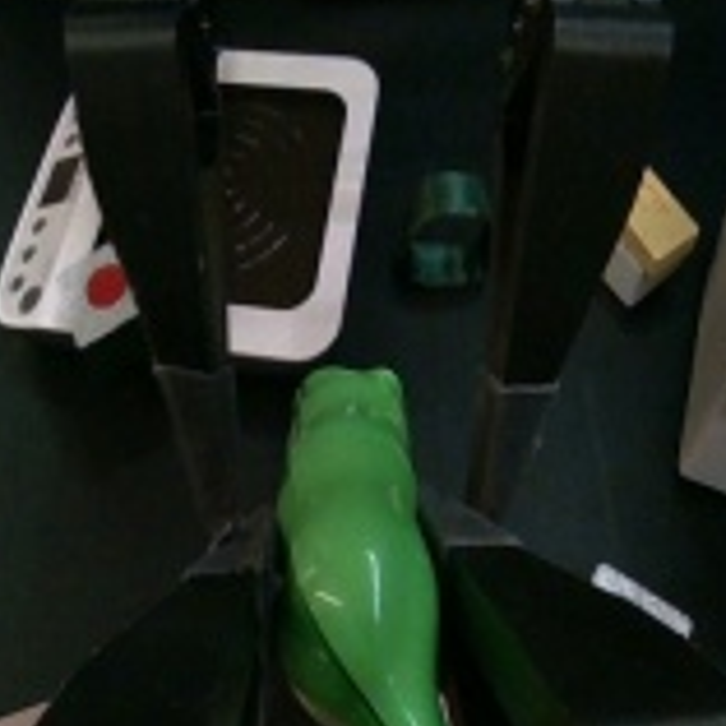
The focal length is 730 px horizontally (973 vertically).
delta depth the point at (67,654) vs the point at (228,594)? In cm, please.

~24.3 centimetres

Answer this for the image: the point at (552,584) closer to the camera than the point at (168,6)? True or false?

true

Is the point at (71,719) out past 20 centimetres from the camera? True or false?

false

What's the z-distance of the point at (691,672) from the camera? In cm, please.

~8.0 centimetres

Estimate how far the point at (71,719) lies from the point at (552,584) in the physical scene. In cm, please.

~6.4 centimetres

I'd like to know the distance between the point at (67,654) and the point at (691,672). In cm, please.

~33.3 centimetres

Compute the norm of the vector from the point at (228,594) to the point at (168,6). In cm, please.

~7.9 centimetres

